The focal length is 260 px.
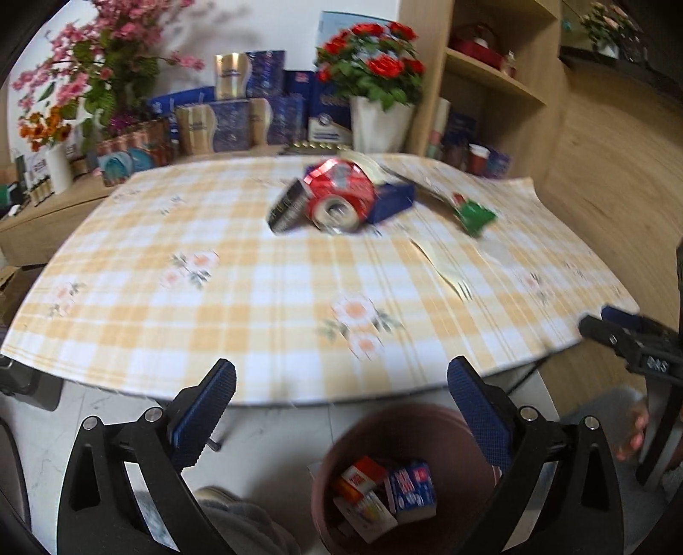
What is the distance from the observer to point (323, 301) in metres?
0.24

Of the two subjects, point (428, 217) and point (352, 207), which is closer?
point (352, 207)

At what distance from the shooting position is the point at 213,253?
27.0 cm

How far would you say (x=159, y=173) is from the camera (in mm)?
465

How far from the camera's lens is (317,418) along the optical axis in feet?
2.00

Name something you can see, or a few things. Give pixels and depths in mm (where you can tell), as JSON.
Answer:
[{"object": "pale wrapper", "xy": [369, 515]}, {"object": "red cigarette pack", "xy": [363, 472], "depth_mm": 361}, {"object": "brown waste bin", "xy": [448, 431], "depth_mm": 322}, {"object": "blue box", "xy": [412, 488], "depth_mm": 330}]

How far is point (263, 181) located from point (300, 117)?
1.400 ft

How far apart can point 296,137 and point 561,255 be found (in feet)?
2.64

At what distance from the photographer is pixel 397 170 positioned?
56.1 centimetres

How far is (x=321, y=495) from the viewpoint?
224 millimetres

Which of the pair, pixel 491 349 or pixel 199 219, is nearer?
pixel 491 349

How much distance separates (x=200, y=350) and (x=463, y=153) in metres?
0.87

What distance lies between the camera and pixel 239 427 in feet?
1.83

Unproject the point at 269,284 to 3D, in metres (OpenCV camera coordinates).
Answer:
(-0.066, 0.001, 0.245)

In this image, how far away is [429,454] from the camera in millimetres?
370

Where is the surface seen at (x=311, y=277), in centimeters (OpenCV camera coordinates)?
(-2.7, -0.6, 25.9)

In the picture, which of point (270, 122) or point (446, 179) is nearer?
point (446, 179)

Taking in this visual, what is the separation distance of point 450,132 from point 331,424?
1064 millimetres
